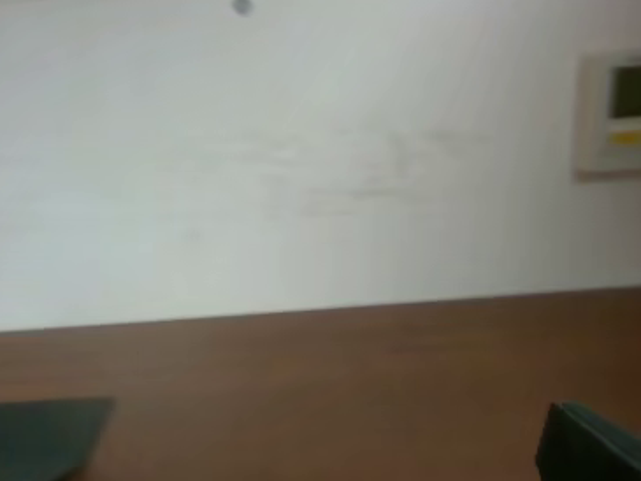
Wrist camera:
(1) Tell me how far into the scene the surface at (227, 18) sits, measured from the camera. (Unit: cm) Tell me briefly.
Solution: From the viewpoint of this photo, the surface at (227, 18) is 55.5 centimeters away.
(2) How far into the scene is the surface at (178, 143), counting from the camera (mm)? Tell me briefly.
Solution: The depth of the surface at (178, 143) is 592 millimeters.
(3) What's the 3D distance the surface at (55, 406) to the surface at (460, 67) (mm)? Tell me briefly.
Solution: distance from the surface at (55, 406) to the surface at (460, 67) is roughly 507 millimeters
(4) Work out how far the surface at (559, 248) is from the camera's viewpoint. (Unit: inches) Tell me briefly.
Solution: The surface at (559, 248) sits 26.1 inches from the camera.
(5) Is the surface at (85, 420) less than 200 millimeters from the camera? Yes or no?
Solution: no
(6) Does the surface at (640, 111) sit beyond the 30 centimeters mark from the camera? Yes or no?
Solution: yes
